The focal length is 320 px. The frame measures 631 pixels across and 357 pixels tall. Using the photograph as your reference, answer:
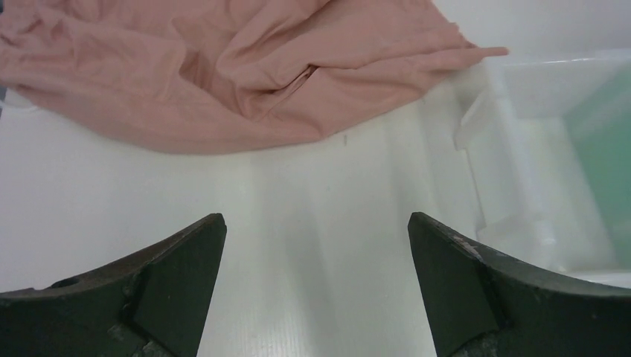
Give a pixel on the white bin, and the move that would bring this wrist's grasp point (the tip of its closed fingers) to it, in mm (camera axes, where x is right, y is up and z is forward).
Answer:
(521, 148), offset (135, 39, 62)

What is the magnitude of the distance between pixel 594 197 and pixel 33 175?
1.643 ft

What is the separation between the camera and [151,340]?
0.08 metres

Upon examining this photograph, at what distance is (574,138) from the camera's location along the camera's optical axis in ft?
0.96

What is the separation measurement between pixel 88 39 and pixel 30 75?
0.06 meters

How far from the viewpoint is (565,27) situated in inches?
13.82

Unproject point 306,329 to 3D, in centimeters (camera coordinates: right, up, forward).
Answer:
(-1.1, -11.3, 24.2)

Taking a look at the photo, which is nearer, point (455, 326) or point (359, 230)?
point (455, 326)

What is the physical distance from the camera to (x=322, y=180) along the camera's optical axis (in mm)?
287

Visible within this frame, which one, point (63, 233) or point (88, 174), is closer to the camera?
point (63, 233)

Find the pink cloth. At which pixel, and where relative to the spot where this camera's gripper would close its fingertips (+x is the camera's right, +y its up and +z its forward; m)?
(223, 67), offset (-0.086, 0.121, 0.142)

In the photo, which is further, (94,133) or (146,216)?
(94,133)

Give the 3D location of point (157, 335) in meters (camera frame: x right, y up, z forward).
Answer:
(-0.045, -0.043, 0.087)

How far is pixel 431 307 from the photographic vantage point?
120 mm

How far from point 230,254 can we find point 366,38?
24.3cm

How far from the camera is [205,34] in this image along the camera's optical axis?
0.31 meters

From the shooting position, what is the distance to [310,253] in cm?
26.3

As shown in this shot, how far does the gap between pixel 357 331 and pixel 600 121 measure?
0.26 metres

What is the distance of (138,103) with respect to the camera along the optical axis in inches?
10.71
